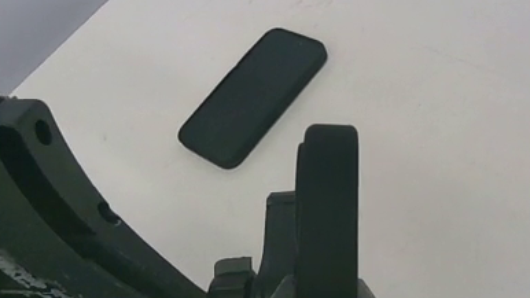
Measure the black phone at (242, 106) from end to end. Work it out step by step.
True size ≈ 15.2 cm
Edge pixels: (202, 155), (304, 35)
Size in the image = √((304 − 202)² + (155 − 35)²) = 157 px
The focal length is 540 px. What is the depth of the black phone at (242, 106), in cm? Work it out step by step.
Depth = focal length × true size ÷ size in the image = 540 × 15.2 ÷ 157 = 52.3 cm
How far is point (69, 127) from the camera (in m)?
0.552
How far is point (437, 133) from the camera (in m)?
0.428
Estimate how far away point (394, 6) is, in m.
0.511
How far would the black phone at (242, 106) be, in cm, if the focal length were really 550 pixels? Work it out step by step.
Depth = focal length × true size ÷ size in the image = 550 × 15.2 ÷ 157 = 53.2 cm
